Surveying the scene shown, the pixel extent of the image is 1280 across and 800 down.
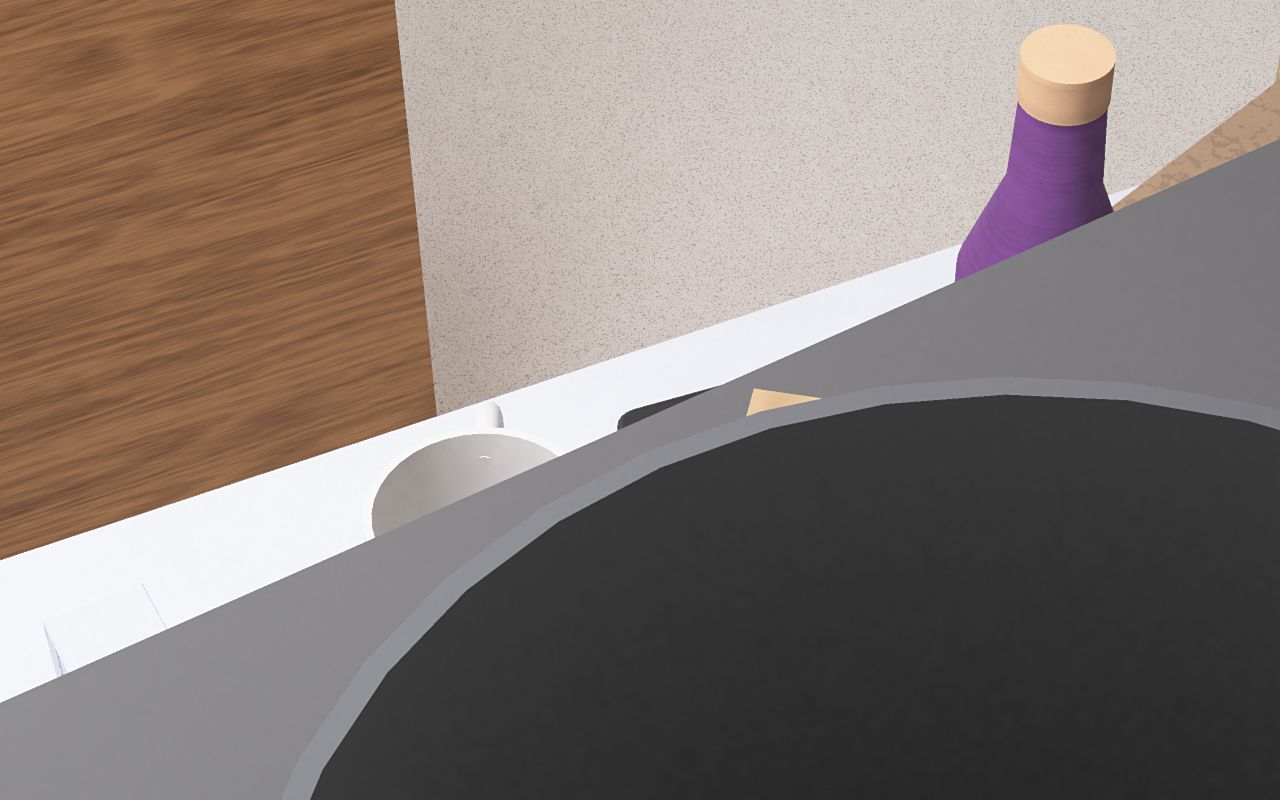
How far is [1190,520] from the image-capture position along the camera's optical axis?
35.2 cm

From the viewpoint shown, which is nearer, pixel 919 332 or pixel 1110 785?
pixel 1110 785

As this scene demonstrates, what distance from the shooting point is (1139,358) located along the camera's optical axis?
480 mm

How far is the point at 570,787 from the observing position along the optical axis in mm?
362

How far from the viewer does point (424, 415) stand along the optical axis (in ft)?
6.311

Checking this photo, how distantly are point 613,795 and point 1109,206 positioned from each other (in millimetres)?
616

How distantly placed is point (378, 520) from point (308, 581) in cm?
54.8

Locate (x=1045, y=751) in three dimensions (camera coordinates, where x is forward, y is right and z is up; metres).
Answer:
(0.387, 0.054, -0.047)

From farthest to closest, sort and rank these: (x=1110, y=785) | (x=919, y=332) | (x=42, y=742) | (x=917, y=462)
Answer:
(x=919, y=332) → (x=42, y=742) → (x=1110, y=785) → (x=917, y=462)

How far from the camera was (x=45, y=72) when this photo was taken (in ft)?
5.285

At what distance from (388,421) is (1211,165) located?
3.022 feet

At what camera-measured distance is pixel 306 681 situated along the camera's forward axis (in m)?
0.436

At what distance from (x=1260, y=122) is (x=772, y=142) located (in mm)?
1406

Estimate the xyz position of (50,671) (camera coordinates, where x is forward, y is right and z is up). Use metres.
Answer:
(1.042, -0.213, -0.098)

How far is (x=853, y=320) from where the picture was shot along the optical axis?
1.161 meters

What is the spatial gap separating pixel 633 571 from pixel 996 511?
0.047m

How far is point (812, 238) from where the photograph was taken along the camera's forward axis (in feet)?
7.892

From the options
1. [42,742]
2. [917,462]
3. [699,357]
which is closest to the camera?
[917,462]

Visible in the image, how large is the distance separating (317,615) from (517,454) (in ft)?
1.862

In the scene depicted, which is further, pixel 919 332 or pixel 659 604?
pixel 919 332

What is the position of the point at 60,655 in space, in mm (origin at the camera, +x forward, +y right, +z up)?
(992, -199, -88)

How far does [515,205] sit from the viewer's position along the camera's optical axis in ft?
8.013

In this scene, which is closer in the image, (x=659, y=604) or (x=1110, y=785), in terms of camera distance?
(x=659, y=604)
